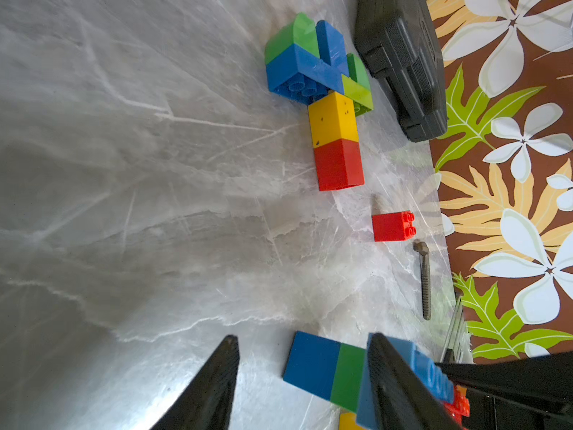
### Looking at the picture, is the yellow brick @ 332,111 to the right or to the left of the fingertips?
right

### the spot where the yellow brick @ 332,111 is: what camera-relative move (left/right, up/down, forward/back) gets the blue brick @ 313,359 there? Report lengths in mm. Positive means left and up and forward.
-19, 176, 47

